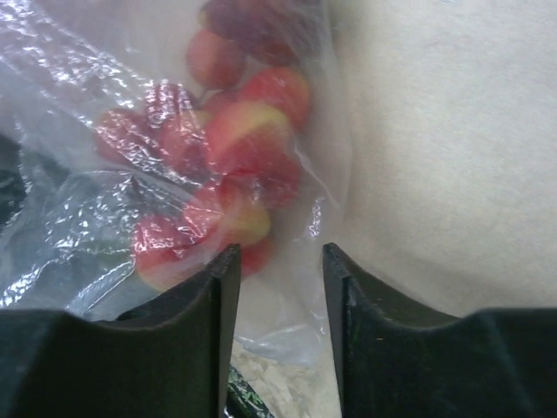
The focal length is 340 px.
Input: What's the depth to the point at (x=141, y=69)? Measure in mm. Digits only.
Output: 190
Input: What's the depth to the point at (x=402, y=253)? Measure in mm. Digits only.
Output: 164
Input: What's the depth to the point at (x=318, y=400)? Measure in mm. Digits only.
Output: 203
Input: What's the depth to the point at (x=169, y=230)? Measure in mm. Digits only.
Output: 152
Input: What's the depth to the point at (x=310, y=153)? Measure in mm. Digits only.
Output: 183
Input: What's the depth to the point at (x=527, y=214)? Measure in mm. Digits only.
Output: 129
